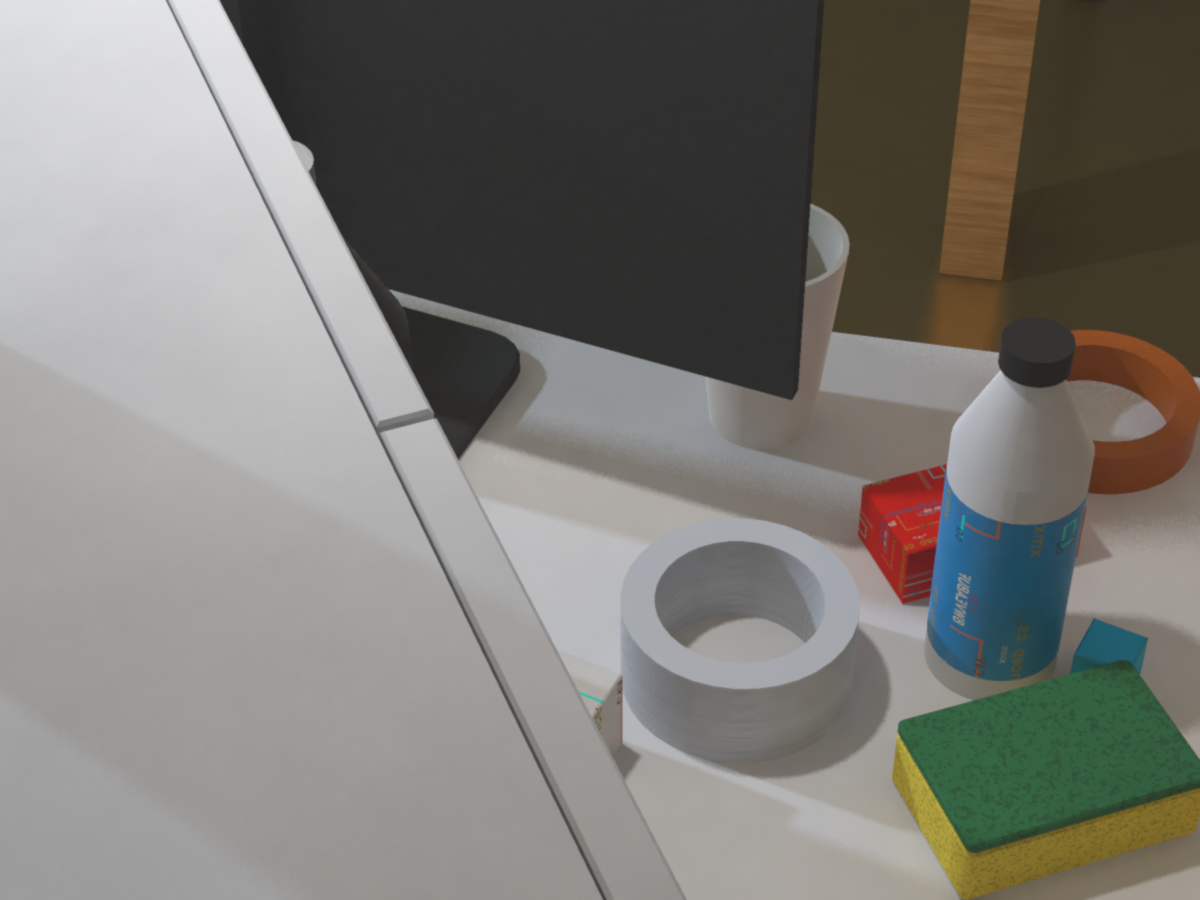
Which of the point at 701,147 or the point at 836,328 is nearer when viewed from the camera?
the point at 701,147

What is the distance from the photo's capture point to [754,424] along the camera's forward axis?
1154mm

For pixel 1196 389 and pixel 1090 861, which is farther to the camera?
pixel 1196 389

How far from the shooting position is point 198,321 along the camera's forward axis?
563mm

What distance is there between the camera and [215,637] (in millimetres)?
483

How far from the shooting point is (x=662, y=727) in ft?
3.333

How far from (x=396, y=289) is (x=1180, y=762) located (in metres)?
0.426

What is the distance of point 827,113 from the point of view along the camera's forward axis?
2.881 m

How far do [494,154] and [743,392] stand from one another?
0.193 m

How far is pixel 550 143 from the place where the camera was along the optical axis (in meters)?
1.011

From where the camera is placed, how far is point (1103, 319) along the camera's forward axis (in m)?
2.567

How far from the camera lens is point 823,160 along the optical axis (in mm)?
2803

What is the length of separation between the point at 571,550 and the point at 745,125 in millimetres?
250

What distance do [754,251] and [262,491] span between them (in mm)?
515

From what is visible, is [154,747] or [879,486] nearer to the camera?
[154,747]

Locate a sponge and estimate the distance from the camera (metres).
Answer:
[1047, 778], 0.956 metres

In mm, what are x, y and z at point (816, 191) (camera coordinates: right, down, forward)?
(260, -310, 2755)

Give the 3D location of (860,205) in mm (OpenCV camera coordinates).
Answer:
(310, -291, 2733)
